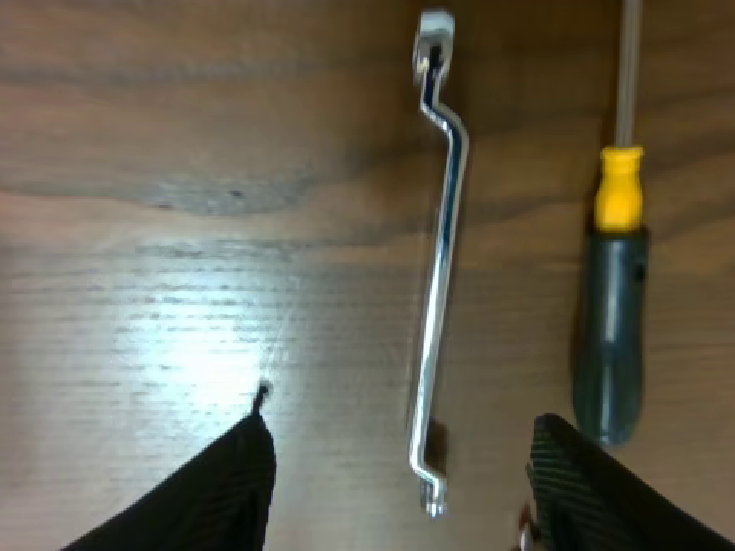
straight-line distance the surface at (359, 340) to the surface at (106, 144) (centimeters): 9
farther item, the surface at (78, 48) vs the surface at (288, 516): surface at (288, 516)
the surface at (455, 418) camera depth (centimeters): 18
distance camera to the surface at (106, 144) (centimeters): 14
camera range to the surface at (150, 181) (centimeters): 14
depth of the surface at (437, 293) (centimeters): 16
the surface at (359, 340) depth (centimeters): 17
